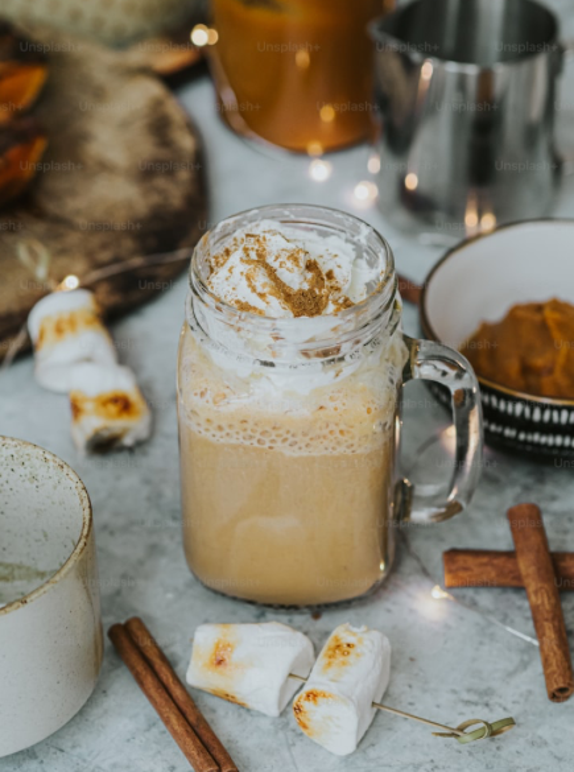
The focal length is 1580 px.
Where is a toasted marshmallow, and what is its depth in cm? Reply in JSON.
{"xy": [345, 688], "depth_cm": 52.3}
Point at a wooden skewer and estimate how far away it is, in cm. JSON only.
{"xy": [450, 731], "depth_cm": 54.1}
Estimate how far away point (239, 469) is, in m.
0.543
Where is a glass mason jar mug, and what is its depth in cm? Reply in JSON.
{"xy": [305, 430], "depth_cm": 52.8}
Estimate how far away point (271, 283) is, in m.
0.526
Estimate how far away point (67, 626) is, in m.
0.510
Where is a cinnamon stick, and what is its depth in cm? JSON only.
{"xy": [178, 693], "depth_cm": 54.9}
